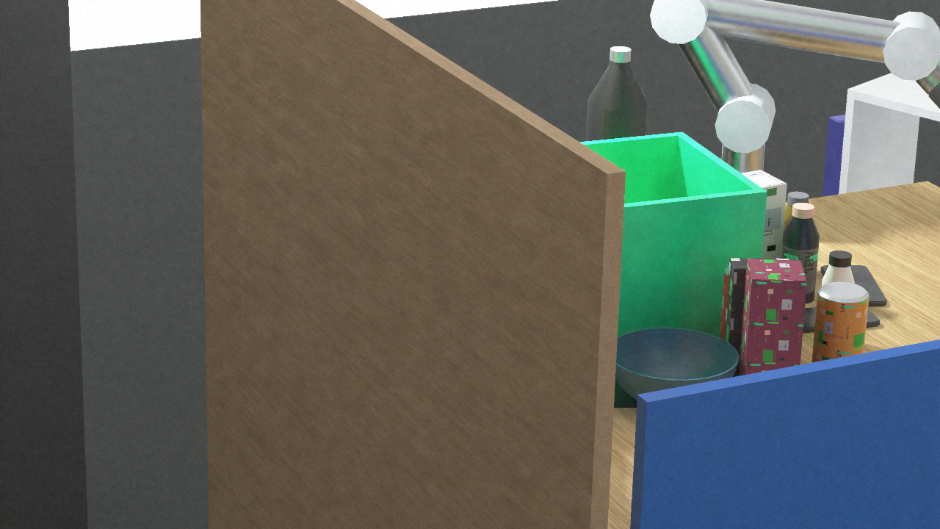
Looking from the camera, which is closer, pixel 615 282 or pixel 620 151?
pixel 615 282

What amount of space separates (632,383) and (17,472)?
1551 millimetres

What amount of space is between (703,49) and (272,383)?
0.841m

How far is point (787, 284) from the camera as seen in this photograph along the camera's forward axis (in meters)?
3.001

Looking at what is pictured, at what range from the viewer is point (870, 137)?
14.124ft

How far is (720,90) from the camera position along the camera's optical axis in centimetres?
357.7

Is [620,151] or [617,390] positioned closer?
[617,390]

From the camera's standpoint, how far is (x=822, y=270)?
3.521 m

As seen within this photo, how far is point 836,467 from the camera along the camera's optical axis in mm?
2530

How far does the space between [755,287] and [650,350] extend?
8.16 inches

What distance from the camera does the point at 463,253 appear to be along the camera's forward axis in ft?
8.535

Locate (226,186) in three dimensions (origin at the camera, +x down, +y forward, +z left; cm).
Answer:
(-10.6, 327.8, 33.0)

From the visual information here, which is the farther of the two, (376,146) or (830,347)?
(830,347)

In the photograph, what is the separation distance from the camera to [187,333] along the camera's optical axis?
555.7cm

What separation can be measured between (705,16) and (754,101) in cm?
14.8

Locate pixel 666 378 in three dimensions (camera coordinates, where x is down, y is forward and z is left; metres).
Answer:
(0.147, 3.142, -0.255)

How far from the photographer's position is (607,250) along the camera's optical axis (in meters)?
2.309
